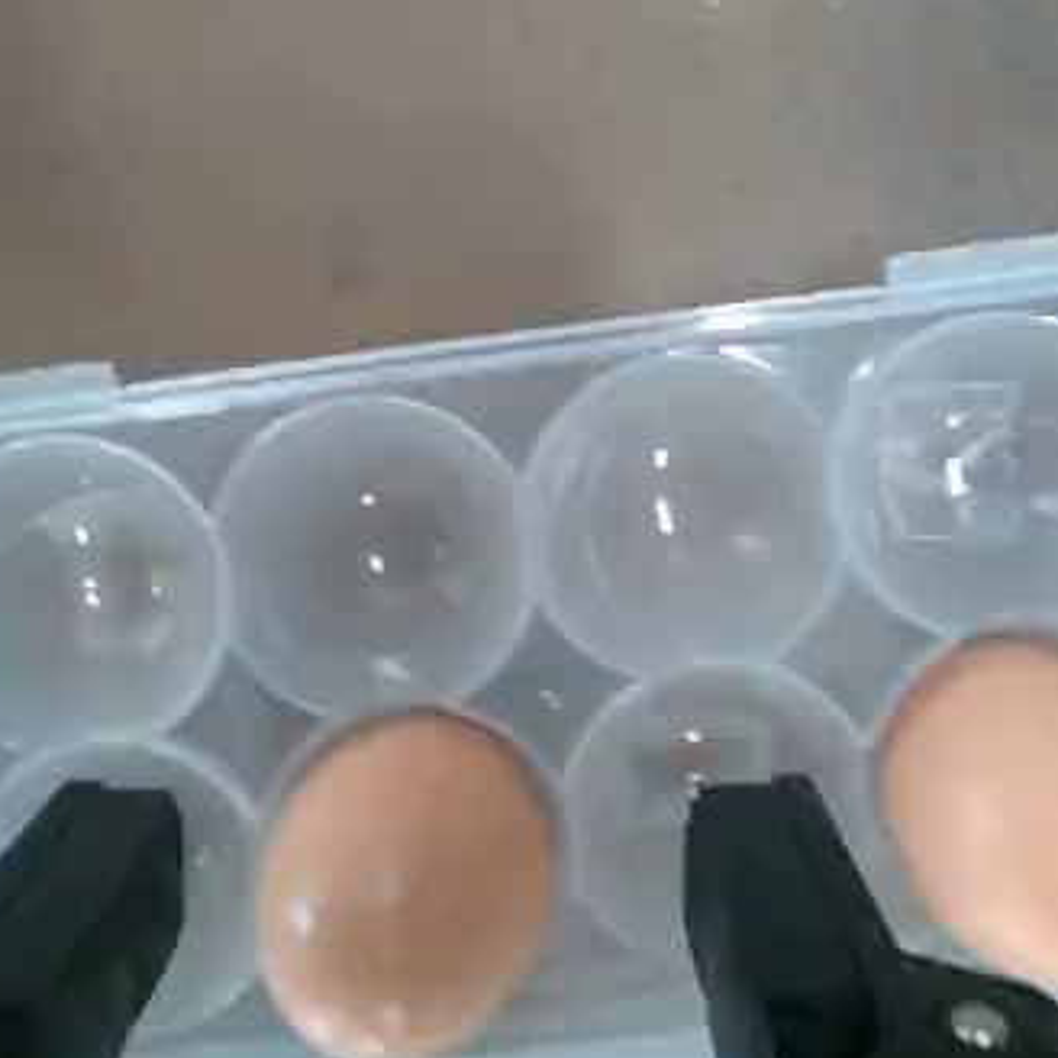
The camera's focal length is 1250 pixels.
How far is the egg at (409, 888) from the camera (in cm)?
18.5
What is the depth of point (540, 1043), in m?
0.200
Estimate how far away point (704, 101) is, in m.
0.211
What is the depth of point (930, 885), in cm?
18.2
